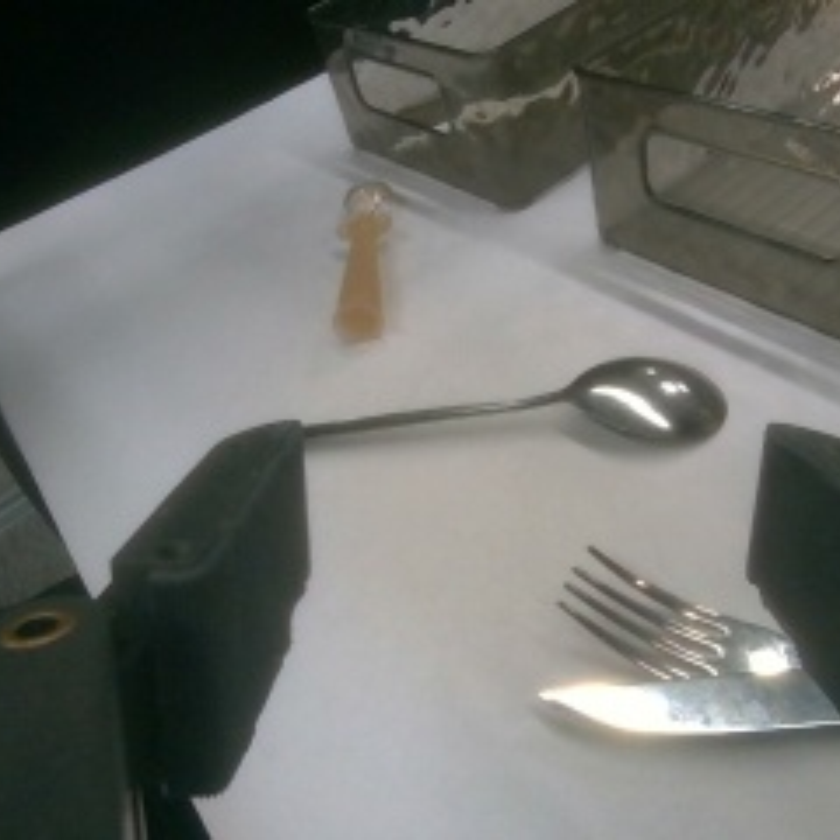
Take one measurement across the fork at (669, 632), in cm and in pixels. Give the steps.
Physical size ≈ 5.5 cm
Opposite edges: (565, 585), (759, 674)
Size in pixels = √((759 - 565)² + (674 - 585)²) = 213 px
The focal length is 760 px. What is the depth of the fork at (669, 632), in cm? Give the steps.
Distance from the camera = focal length · physical size / size in pixels = 760 · 5.5 / 213 = 19.6 cm
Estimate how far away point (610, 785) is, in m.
0.179
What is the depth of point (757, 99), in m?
0.359
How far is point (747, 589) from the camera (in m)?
0.207
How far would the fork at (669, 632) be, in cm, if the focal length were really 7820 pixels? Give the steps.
Distance from the camera = focal length · physical size / size in pixels = 7820 · 5.5 / 213 = 201.9 cm
